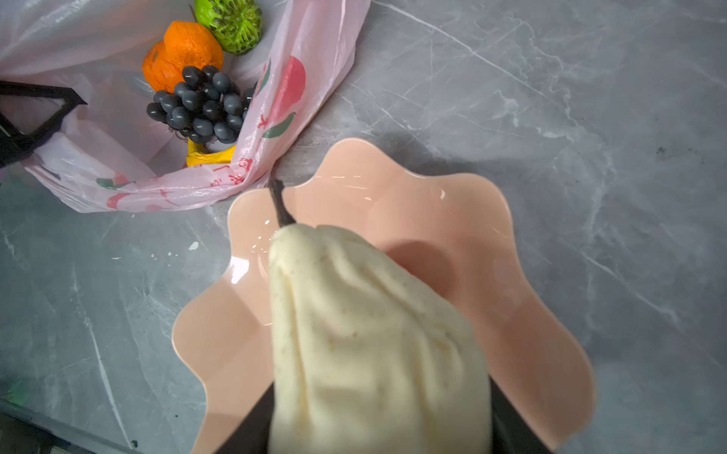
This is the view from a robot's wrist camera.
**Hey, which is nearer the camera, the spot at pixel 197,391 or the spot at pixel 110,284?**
spot at pixel 197,391

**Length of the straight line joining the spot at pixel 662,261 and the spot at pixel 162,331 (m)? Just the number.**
0.442

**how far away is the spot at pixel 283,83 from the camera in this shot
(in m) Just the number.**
0.209

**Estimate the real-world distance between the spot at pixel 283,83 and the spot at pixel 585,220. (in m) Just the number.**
0.252

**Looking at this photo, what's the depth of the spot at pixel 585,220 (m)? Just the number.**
0.184

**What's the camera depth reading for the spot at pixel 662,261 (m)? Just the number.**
0.167

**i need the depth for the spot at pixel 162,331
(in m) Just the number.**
0.273

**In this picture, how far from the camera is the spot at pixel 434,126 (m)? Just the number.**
0.234

